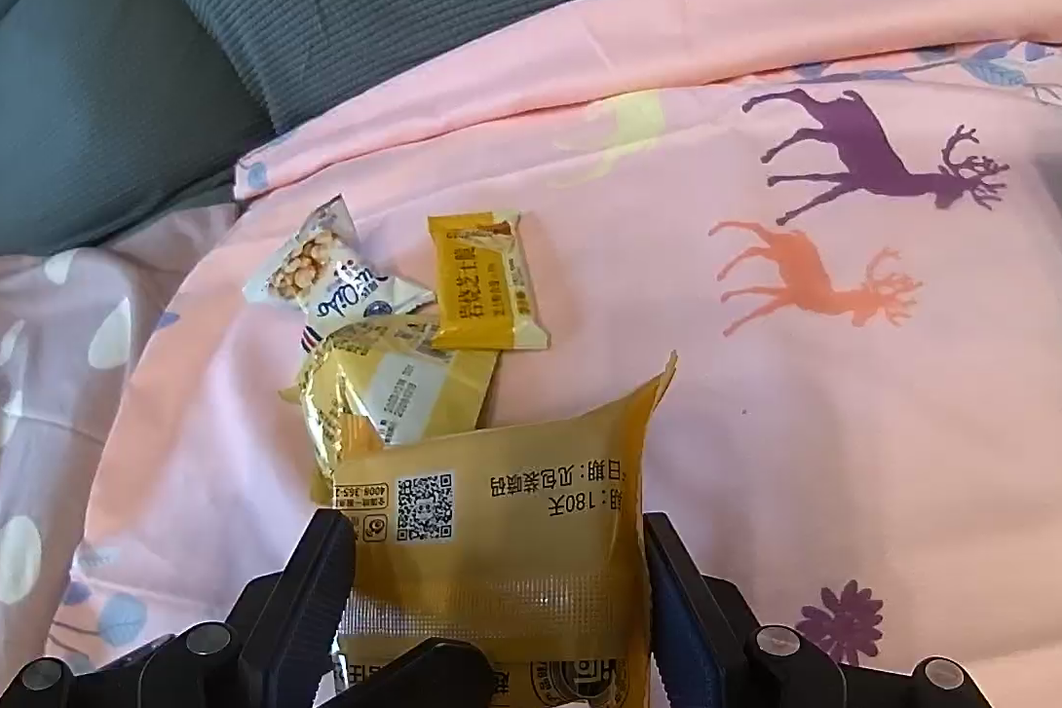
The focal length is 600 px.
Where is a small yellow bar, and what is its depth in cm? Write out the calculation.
Location: (483, 281)
Endpoints: (436, 285), (530, 280)
Size in pixels = √((530 − 436)² + (285 − 280)²) = 94 px
Actual size ≈ 3.8 cm
Depth = focal length × actual size ÷ size in pixels = 600 × 3.8 ÷ 94 = 24.3 cm
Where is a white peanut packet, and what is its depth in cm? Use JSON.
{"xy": [320, 279], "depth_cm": 25.4}
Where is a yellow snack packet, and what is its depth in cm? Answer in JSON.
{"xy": [494, 532], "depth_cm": 10.8}
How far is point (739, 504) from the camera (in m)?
0.161
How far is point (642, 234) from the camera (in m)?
0.235
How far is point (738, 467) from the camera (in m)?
0.167
